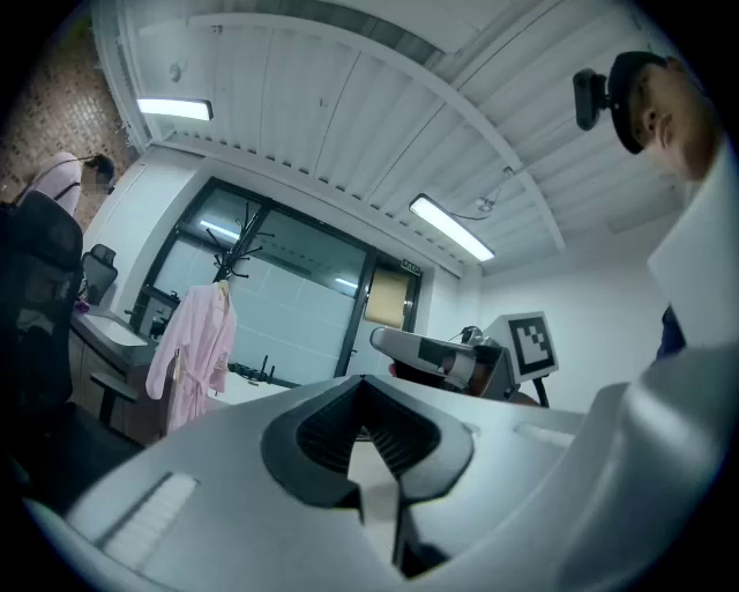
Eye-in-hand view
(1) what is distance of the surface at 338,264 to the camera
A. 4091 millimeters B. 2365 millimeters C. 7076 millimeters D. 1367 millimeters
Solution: B
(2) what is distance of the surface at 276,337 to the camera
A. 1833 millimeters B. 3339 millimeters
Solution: A
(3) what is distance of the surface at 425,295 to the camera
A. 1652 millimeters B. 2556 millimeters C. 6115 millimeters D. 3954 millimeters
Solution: B
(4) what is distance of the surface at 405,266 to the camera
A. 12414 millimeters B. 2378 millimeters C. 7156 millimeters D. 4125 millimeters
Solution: B
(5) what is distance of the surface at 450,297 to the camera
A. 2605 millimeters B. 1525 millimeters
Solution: A
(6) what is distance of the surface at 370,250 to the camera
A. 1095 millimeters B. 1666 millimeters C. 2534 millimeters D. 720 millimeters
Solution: C
